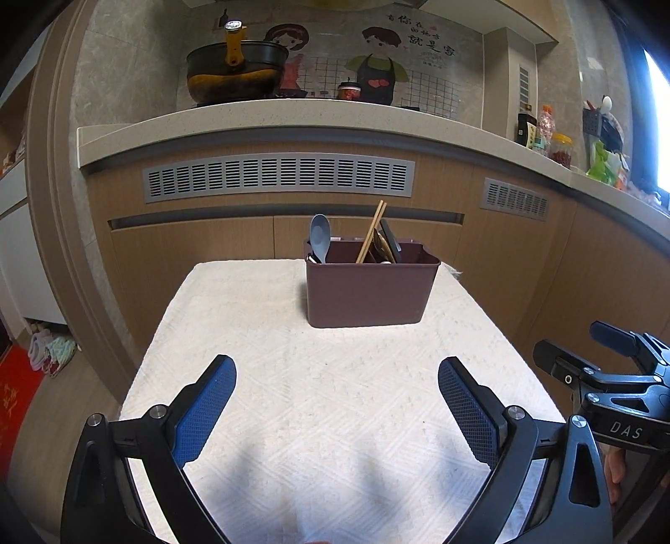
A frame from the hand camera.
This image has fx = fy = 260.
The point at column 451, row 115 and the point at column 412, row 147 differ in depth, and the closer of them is the point at column 412, row 147.
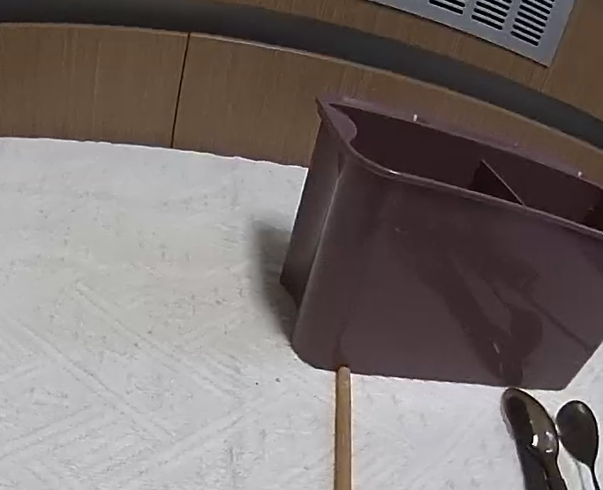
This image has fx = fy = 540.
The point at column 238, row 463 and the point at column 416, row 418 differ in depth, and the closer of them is the point at column 238, row 463.
